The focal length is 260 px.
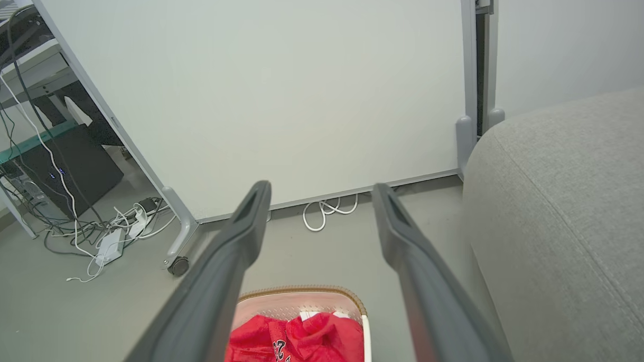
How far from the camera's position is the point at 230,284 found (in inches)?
2.75

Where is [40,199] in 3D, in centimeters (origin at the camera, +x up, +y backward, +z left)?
(-10.5, -135.7, 155.5)

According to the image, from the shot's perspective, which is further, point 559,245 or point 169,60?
point 169,60

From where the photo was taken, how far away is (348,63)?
62.7 centimetres

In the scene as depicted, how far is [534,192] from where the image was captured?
0.957 feet

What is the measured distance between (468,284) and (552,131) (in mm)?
359

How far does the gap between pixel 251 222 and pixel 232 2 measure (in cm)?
67.3

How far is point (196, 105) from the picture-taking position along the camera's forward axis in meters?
0.721

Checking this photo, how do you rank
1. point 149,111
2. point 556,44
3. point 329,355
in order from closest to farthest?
point 329,355
point 556,44
point 149,111

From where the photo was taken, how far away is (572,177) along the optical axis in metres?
0.268

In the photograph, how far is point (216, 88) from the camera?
68.9cm

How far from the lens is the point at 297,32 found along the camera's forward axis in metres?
0.599

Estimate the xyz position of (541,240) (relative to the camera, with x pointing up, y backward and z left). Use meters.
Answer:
(-0.063, -0.261, -0.229)

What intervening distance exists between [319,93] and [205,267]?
0.658 metres

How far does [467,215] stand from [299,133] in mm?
474

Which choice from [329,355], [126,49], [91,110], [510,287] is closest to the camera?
[510,287]

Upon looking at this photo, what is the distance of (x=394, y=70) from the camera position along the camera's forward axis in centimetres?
62.9

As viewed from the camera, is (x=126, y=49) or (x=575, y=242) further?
(x=126, y=49)

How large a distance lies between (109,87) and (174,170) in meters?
0.295

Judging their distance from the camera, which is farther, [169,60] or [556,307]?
[169,60]

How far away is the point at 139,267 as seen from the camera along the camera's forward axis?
98.3 cm

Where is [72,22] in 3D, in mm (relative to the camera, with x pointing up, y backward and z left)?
(404, -616, 639)

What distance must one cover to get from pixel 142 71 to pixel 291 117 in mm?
415
